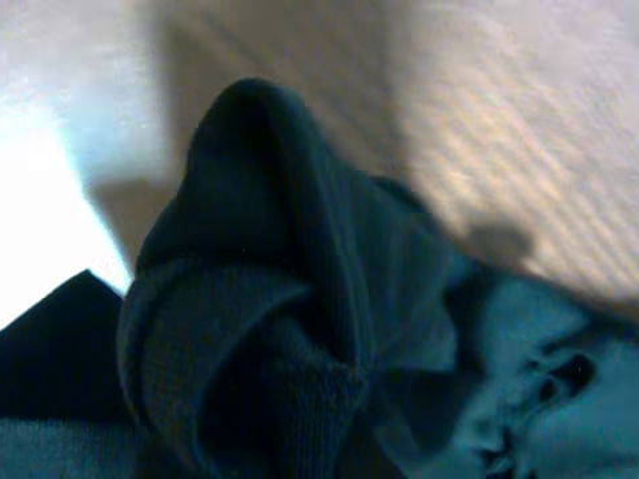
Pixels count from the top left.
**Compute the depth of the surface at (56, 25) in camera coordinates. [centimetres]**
14.9 cm.

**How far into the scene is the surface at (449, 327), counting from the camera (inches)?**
It's about 9.0 in away.

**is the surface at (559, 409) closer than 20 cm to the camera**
no

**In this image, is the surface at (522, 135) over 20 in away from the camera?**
no

